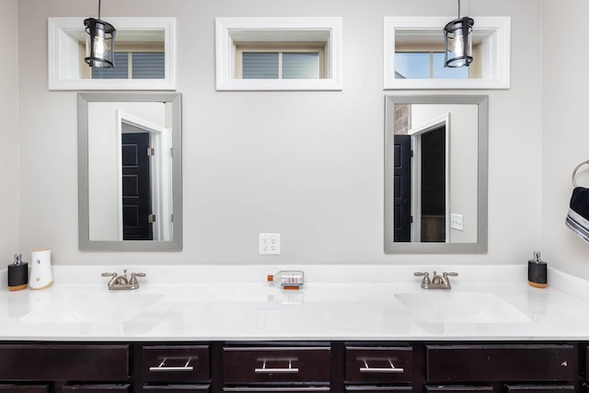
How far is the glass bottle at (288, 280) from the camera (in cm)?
170.2
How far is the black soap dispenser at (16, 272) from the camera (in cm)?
168.2
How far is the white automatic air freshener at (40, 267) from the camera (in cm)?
170.5
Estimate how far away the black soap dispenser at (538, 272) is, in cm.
170.9
